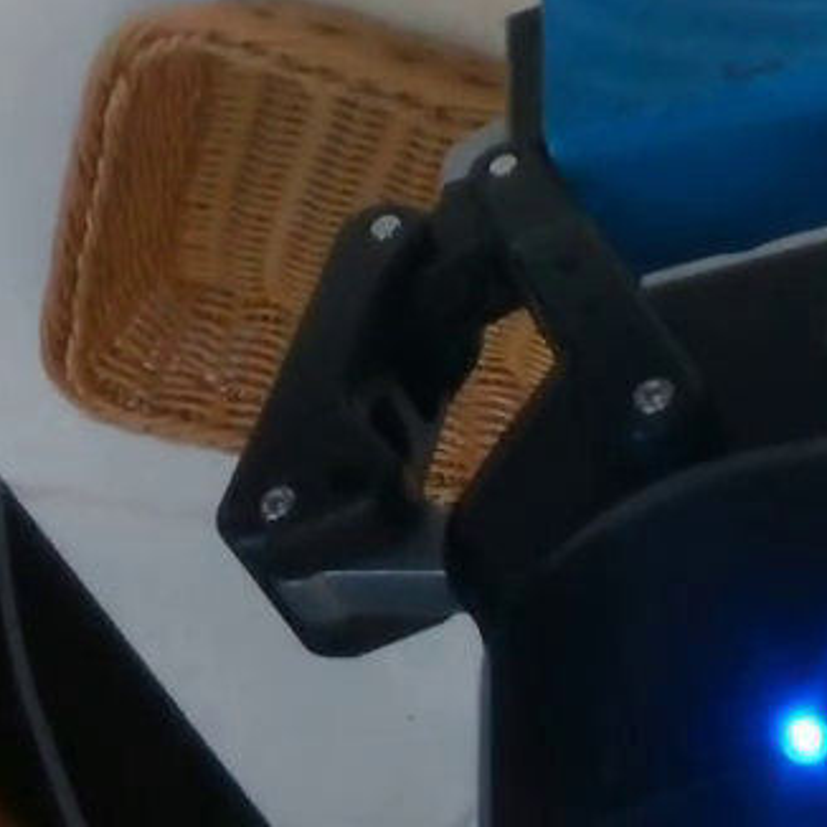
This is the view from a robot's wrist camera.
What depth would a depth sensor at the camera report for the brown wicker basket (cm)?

54.5

